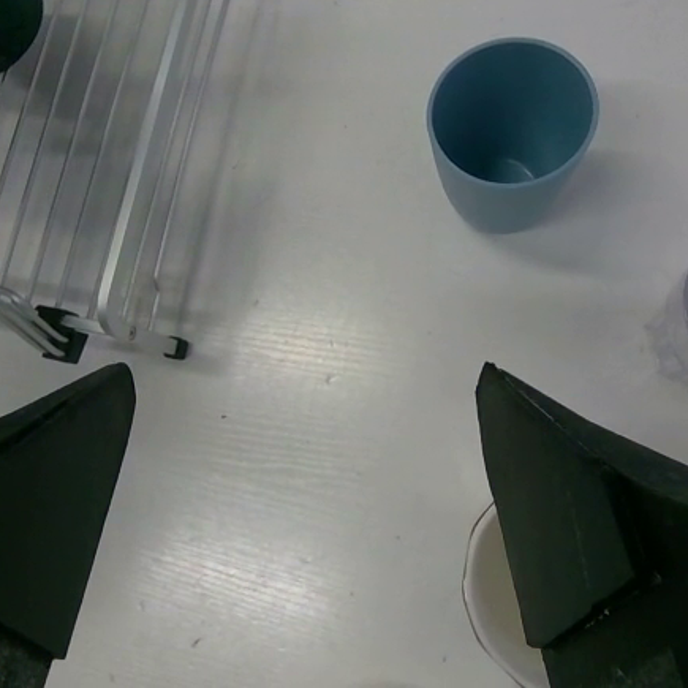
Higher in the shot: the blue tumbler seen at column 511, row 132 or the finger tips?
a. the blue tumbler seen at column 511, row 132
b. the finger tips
a. the blue tumbler seen at column 511, row 132
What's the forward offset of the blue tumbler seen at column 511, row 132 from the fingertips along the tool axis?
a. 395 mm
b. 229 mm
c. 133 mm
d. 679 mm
b. 229 mm
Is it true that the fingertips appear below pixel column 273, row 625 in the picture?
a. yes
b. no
b. no
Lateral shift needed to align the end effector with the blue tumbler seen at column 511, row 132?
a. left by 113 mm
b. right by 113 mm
b. right by 113 mm
